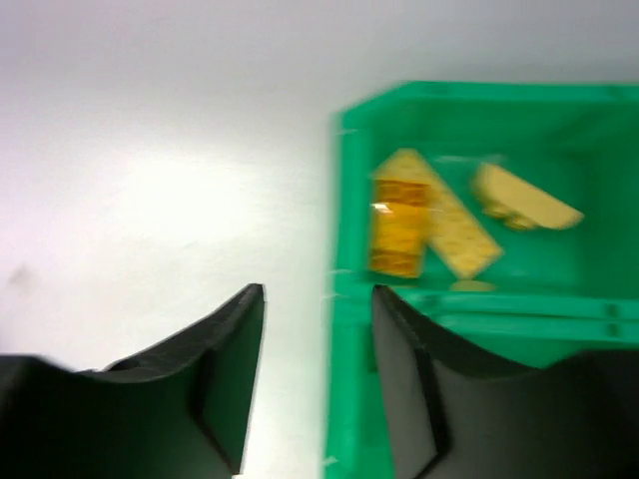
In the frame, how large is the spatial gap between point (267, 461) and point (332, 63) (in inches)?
11.50

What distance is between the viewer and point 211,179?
11.50 inches

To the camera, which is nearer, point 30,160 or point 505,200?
point 505,200

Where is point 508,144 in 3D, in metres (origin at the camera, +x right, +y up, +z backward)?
(0.130, 0.063, -0.264)

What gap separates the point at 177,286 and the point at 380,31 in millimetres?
239

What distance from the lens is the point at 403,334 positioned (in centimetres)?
9.3

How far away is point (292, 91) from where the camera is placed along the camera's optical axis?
289 mm

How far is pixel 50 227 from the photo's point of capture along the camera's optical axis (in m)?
0.304

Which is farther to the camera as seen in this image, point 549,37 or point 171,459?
point 549,37

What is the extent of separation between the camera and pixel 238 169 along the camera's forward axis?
0.952 ft

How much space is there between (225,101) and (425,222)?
0.171 metres

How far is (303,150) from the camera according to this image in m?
0.286

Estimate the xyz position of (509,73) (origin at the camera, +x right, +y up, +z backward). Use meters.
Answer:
(0.136, 0.116, -0.274)

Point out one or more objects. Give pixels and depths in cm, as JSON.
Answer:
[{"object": "tray", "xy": [344, 180], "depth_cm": 24.0}]

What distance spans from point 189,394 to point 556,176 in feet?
0.914

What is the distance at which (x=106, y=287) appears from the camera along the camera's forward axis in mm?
297

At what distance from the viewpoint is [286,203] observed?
286 millimetres

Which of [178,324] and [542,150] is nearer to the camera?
[542,150]
